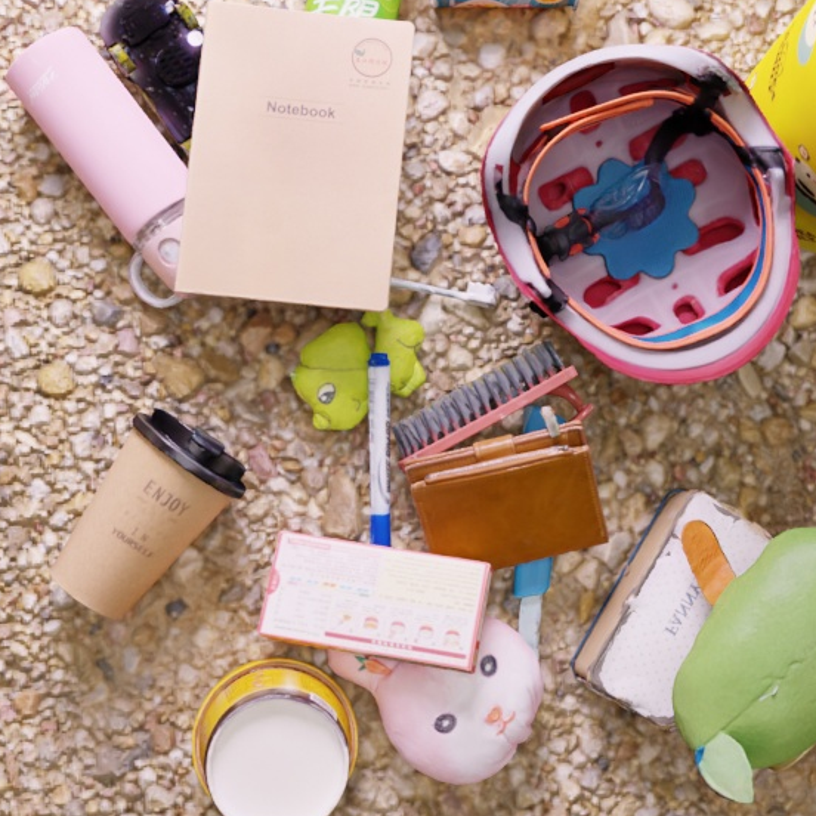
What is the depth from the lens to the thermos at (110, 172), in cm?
96.8
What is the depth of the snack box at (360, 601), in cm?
96.2
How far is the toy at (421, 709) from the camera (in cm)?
98.3
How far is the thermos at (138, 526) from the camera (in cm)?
94.1
